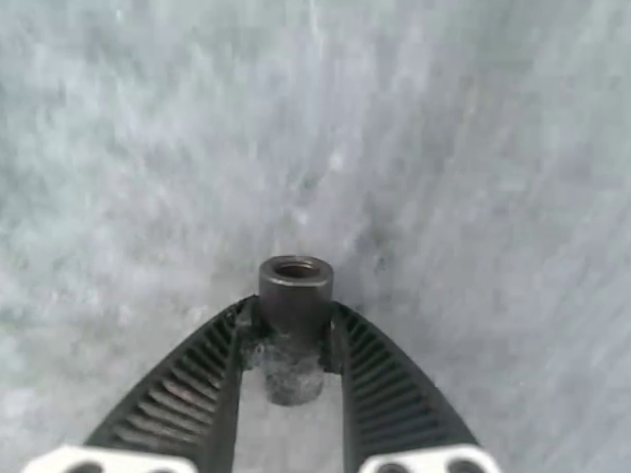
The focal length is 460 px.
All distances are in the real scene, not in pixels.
Distance (pixel [413, 160], pixel [446, 175]) ... 1.1 cm.
pixel [191, 230] range from camera ... 12.8 cm.
the dark sleeve at [295, 286] range from camera ... 10.8 cm.
